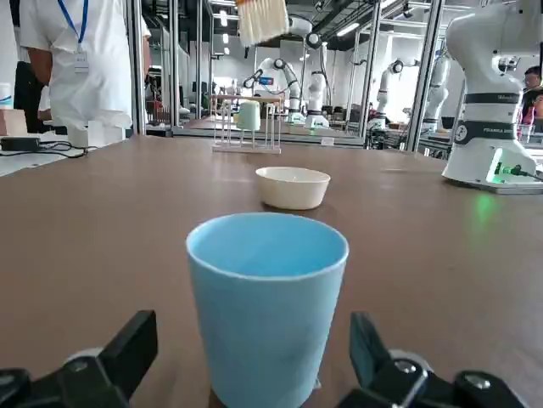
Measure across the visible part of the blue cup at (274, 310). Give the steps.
Real span: about 6.2 cm
Endpoints: (198, 310), (333, 310)
Apparent span = 333 - 198 = 135 px
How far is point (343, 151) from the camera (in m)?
1.27
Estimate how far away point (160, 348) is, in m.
0.20
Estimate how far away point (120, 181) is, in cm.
59.9
